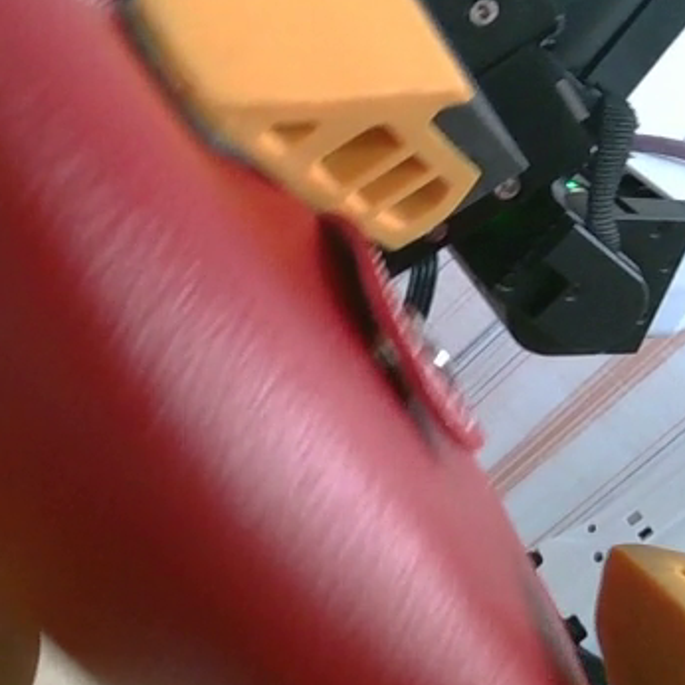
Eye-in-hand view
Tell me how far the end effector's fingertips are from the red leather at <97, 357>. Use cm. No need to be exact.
Estimated at 5cm.
